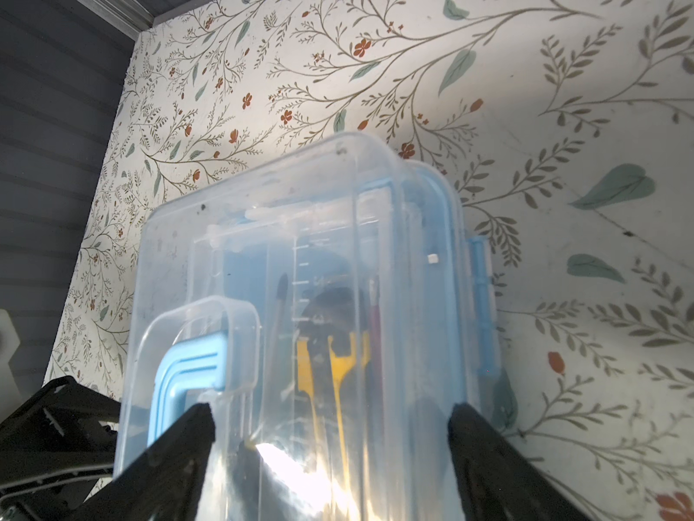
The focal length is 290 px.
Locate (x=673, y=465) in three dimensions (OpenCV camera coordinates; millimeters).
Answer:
(137, 81, 133)

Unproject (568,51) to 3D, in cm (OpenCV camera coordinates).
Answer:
(12.6, -11.2, 17.2)

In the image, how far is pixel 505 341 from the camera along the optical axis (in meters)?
0.169

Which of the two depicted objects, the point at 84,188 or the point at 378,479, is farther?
the point at 84,188

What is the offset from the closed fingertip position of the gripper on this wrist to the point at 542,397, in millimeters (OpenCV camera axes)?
(106, 17, 62)

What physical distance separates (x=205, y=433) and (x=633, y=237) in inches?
7.87

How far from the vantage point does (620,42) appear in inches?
6.32

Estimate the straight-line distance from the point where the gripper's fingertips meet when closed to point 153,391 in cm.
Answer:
8.7

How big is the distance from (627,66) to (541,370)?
0.506ft

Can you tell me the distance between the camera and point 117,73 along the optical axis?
548 mm

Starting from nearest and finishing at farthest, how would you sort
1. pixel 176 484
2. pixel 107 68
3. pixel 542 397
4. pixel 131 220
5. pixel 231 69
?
pixel 176 484 → pixel 542 397 → pixel 231 69 → pixel 131 220 → pixel 107 68

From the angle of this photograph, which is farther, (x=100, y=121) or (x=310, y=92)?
(x=100, y=121)

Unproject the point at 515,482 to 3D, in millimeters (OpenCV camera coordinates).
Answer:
(36, 44, 65)

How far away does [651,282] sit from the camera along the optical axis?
0.470ft

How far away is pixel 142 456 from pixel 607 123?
234 mm

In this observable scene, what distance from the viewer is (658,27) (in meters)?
0.154

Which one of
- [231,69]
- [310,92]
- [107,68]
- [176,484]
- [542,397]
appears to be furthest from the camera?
[107,68]

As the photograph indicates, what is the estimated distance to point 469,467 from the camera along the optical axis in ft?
0.279

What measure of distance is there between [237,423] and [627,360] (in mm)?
177

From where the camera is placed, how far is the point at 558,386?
0.155 metres

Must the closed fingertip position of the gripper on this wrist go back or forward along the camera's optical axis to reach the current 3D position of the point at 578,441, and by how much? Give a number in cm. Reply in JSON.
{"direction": "forward", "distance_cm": 5.3}

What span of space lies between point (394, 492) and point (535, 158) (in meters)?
0.174

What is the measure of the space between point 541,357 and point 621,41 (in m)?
0.162

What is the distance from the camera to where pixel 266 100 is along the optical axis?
0.305m

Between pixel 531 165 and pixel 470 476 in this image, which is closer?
pixel 470 476

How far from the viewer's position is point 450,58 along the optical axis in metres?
0.207

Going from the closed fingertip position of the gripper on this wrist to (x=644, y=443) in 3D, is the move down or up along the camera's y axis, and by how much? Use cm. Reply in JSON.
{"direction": "down", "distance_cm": 2.6}
